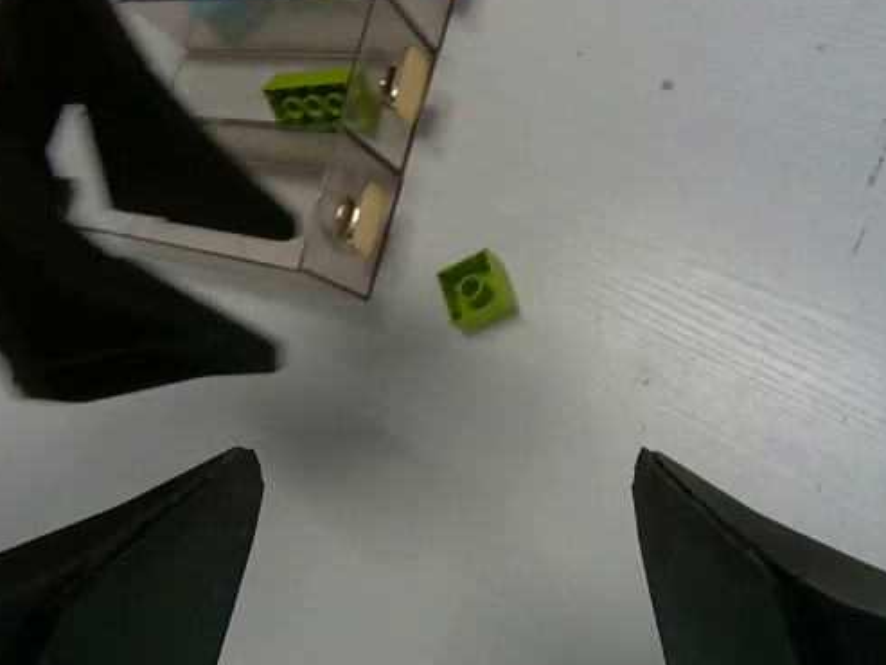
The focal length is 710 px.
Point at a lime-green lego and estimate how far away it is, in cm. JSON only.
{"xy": [473, 286], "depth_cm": 37.9}
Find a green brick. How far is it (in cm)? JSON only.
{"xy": [315, 97], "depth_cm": 42.4}
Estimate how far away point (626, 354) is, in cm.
35.4
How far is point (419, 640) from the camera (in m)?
0.375
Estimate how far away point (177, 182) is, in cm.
27.2
